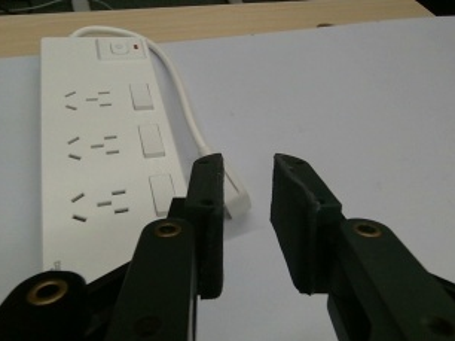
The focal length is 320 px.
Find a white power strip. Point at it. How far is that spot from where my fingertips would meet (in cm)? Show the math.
Where the fingertips would meet: pixel (255, 197), depth ≈ 11.2 cm
White power strip: pixel (113, 179), depth ≈ 20.1 cm
Forward = object depth - fingertip depth = 20.1 - 11.2 = 8.9 cm
Right of the fingertips ≈ -8.0 cm
Down from the fingertips ≈ -0.6 cm
Total distance = √(forward² + right² + down²) = √(8.9² + (-8.0)² + (-0.6)²) = 12.0 cm
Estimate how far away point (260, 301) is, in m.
0.200
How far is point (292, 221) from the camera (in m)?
0.090
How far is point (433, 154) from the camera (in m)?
0.312
